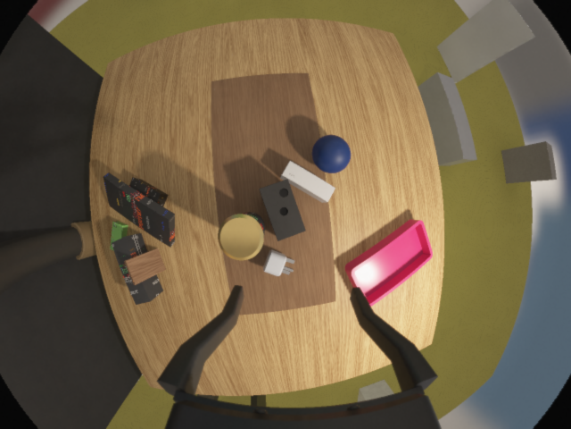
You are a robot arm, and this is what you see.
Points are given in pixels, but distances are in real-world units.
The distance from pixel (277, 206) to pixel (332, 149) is 12 cm.
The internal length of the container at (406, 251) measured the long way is 18 cm.
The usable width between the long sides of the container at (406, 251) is 8 cm.
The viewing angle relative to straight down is 5 deg.
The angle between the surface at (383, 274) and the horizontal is 0 deg.
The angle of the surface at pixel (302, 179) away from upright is 89 deg.
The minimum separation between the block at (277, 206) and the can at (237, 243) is 1 cm.
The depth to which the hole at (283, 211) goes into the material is 2 cm.
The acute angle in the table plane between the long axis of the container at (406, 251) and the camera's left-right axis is 29 deg.
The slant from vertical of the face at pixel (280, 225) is 90 deg.
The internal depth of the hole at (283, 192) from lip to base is 1 cm.
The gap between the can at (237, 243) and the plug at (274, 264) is 3 cm.
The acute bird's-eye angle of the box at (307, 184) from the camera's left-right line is 29 deg.
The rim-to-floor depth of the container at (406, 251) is 3 cm.
